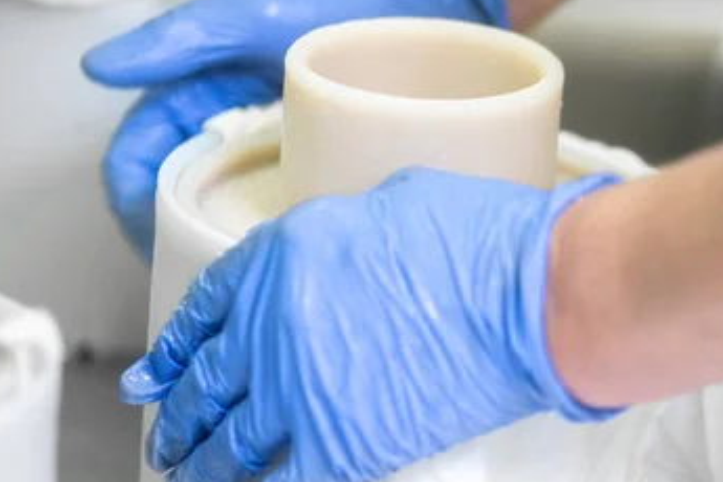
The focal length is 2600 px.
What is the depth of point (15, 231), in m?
1.142
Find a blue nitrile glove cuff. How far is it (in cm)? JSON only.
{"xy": [539, 304], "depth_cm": 87.9}
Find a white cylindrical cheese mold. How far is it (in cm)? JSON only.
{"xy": [181, 250], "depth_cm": 94.5}
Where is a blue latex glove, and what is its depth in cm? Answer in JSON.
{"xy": [357, 346], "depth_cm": 89.1}
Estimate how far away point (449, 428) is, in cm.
89.2
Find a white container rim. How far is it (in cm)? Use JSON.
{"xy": [267, 135], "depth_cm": 103.8}
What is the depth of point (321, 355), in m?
0.890
